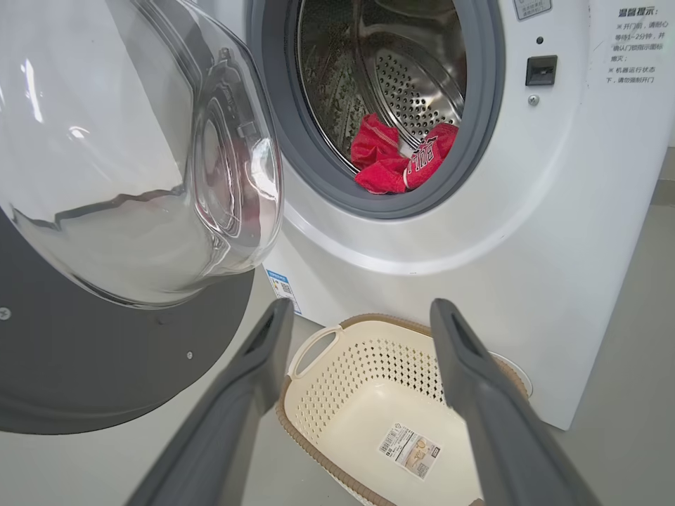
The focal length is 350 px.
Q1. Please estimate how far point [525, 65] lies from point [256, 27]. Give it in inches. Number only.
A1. 12.8

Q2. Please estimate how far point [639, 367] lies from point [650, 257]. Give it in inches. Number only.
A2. 13.5

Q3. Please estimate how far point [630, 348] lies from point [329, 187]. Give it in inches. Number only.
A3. 22.9

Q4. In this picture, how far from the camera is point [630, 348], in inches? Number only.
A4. 21.9

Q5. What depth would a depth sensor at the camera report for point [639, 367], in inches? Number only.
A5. 20.6

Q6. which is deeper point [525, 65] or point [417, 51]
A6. point [417, 51]

